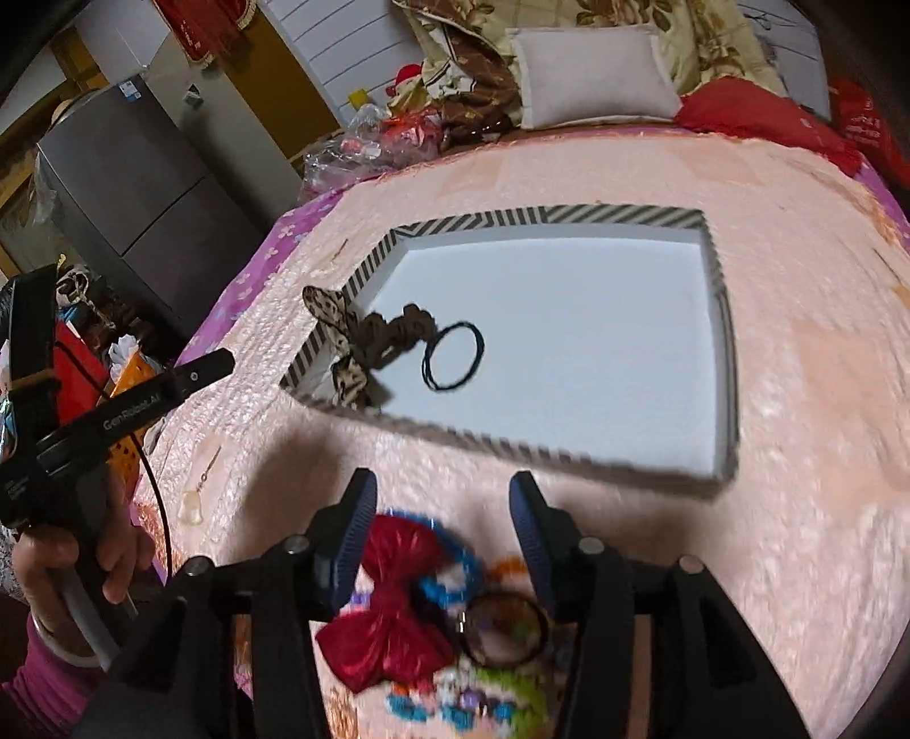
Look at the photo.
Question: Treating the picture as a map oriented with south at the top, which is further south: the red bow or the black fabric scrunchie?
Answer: the black fabric scrunchie

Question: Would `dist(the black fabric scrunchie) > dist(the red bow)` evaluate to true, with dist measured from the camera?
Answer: yes

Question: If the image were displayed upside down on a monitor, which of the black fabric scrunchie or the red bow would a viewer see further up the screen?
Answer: the red bow

